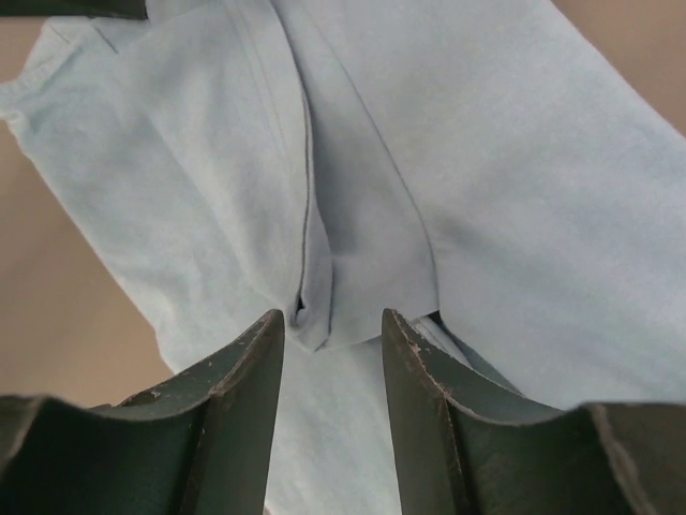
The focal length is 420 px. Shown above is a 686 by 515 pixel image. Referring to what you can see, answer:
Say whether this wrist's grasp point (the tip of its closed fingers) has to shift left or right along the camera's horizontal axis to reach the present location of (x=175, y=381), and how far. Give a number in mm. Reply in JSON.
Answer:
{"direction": "left", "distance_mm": 30}

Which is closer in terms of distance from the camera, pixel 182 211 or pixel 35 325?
pixel 182 211

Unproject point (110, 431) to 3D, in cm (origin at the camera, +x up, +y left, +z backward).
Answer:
(-1.7, 2.3, -4.1)

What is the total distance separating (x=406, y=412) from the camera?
97 millimetres

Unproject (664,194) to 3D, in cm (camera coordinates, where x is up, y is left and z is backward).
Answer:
(2.6, -12.7, -16.5)

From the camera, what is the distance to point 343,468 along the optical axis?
189 mm

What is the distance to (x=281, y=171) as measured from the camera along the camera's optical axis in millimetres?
205

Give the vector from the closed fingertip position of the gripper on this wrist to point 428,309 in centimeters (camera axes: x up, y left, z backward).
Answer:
(-0.1, -4.0, -3.2)

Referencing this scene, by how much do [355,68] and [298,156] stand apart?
5.0cm

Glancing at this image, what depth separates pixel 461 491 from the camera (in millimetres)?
62

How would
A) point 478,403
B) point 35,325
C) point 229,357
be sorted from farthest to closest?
point 35,325, point 229,357, point 478,403

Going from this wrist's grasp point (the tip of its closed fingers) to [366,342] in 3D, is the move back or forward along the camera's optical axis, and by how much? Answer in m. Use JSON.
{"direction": "forward", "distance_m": 0.039}

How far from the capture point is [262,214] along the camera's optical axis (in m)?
0.205

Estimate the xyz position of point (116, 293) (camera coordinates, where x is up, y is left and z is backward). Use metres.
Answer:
(-0.018, 0.128, -0.235)

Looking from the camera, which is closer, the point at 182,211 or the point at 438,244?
the point at 438,244

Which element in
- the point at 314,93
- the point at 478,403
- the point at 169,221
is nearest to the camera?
the point at 478,403

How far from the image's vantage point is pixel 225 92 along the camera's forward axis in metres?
0.219

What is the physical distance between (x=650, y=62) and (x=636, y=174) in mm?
50

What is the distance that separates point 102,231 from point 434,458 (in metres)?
0.233

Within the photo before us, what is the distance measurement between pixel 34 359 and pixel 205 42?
0.686 feet

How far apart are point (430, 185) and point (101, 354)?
0.201 meters

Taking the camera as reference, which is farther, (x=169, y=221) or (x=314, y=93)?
(x=169, y=221)

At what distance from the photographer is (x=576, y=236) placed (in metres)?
0.171

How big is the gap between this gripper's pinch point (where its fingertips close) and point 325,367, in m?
0.054

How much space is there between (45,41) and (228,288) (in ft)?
0.646

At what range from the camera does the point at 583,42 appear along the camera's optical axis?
7.01 inches

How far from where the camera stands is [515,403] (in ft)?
0.237
